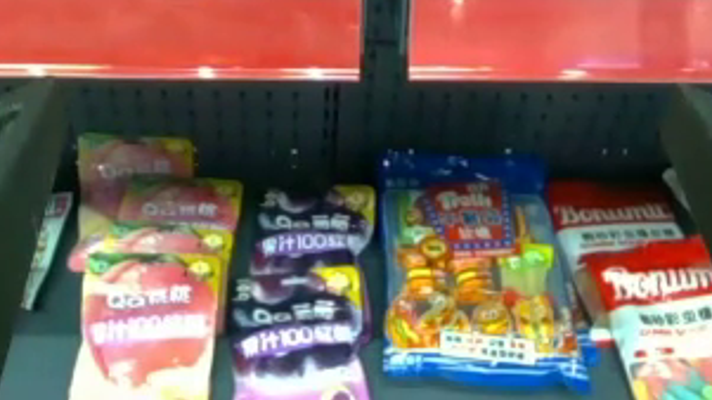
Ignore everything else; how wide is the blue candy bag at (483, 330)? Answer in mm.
152 millimetres.

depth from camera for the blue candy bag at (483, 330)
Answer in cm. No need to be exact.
63 centimetres.

